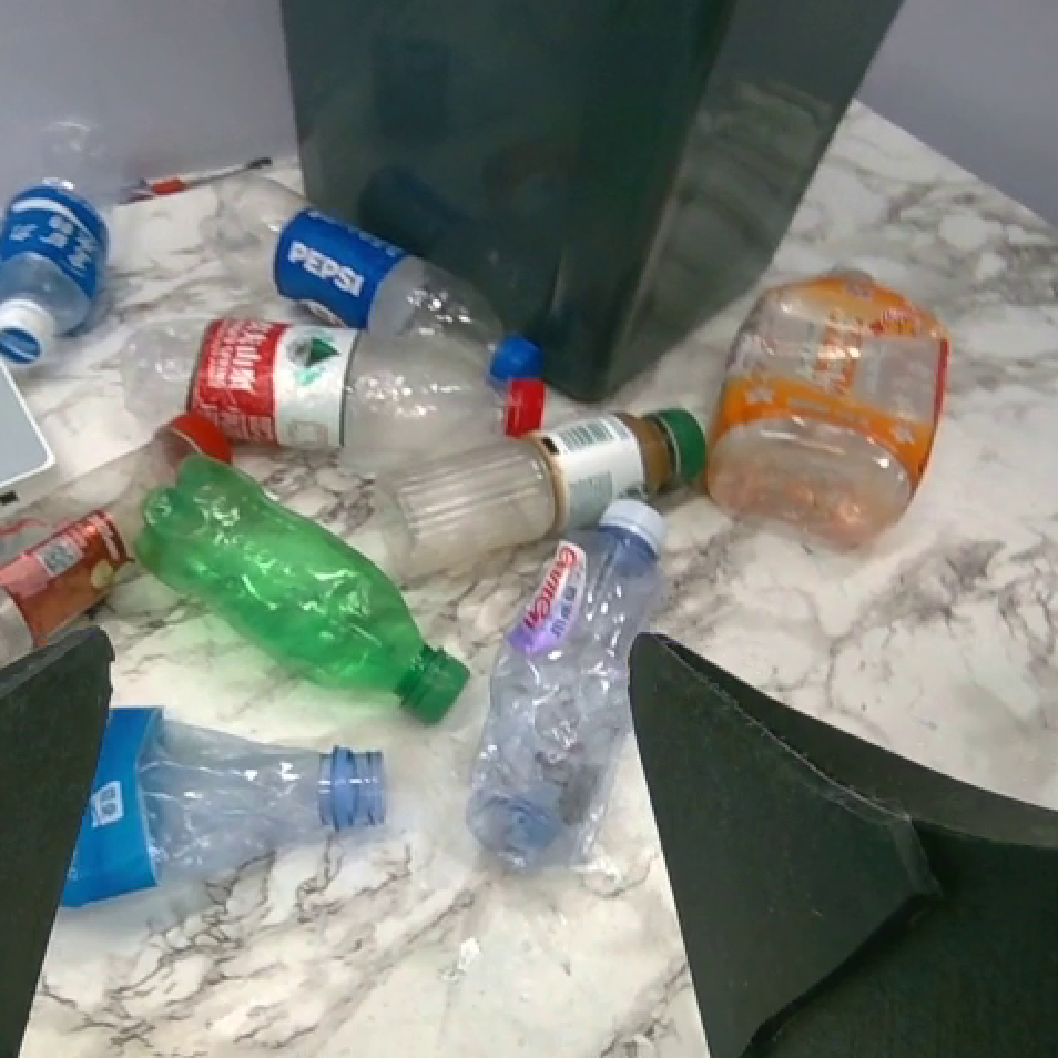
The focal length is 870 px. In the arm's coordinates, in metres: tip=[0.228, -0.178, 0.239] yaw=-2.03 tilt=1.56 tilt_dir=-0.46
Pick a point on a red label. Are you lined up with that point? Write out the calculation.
Red label: pixel (58, 577)
Where the gripper would land, going straight down: (362, 974)
Error right in the image ≈ -0.134 m
Error up in the image ≈ 0.142 m
Image right, in the arm's axes = (cos(yaw), sin(yaw)) = (cos(-2.03), sin(-2.03)) = (-0.443, -0.896)
Image up, in the arm's axes = (-sin(yaw), cos(yaw)) = (0.896, -0.443)
Move = error right · image right + error up · image up = -0.134 · (-0.443, -0.896) + 0.142 · (0.896, -0.443) = (0.187, 0.057) m
New position = tip + move = (0.228, -0.178) + (0.187, 0.057) = (0.415, -0.121) m
Distance to move = √(0.187² + 0.057²) = 0.195 m
Lined up (within 0.02 m)? 0.195 ≥ 0.02, so no
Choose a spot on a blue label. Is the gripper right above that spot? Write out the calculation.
Blue label: pixel (329, 265)
Where the gripper would land, going straight down: (362, 974)
Error right in the image ≈ -0.032 m
Error up in the image ≈ 0.367 m
Image right, in the arm's axes = (cos(yaw), sin(yaw)) = (cos(-2.03), sin(-2.03)) = (-0.443, -0.896)
Image up, in the arm's axes = (-sin(yaw), cos(yaw)) = (0.896, -0.443)
Move = error right · image right + error up · image up = -0.032 · (-0.443, -0.896) + 0.367 · (0.896, -0.443) = (0.343, -0.134) m
New position = tip + move = (0.228, -0.178) + (0.343, -0.134) = (0.571, -0.312) m
Distance to move = √(0.343² + (-0.134)²) = 0.368 m
Lined up (within 0.02 m)? 0.368 ≥ 0.02, so no
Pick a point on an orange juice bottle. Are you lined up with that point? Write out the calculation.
Orange juice bottle: pixel (832, 393)
Where the gripper would land, going straight down: (362, 974)
Error right in the image ≈ 0.228 m
Error up in the image ≈ 0.253 m
Image right, in the arm's axes = (cos(yaw), sin(yaw)) = (cos(-2.03), sin(-2.03)) = (-0.443, -0.896)
Image up, in the arm's axes = (-sin(yaw), cos(yaw)) = (0.896, -0.443)
Move = error right · image right + error up · image up = 0.228 · (-0.443, -0.896) + 0.253 · (0.896, -0.443) = (0.126, -0.316) m
New position = tip + move = (0.228, -0.178) + (0.126, -0.316) = (0.354, -0.494) m
Distance to move = √(0.126² + (-0.316)²) = 0.340 m
Lined up (within 0.02 m)? 0.340 ≥ 0.02, so no
